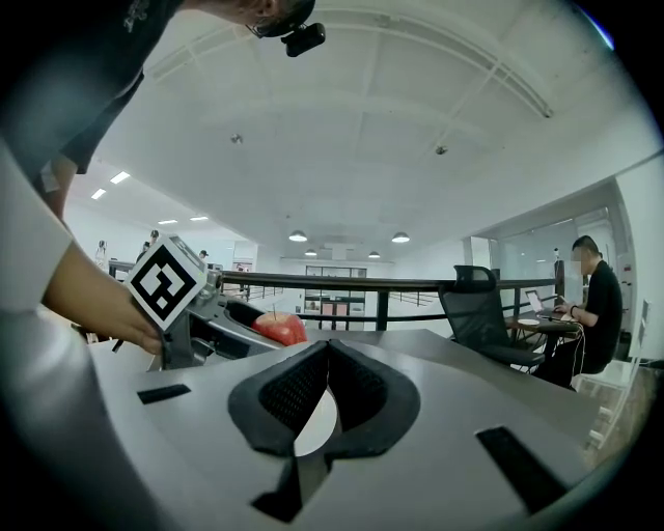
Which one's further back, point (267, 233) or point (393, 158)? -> point (267, 233)
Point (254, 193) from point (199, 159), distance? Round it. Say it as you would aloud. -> six feet
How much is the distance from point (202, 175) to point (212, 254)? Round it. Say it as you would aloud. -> eleven feet
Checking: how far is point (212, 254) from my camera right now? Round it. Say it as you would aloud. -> sixteen feet
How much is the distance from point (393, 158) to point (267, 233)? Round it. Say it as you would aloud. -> sixteen feet
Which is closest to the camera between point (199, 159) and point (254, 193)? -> point (199, 159)
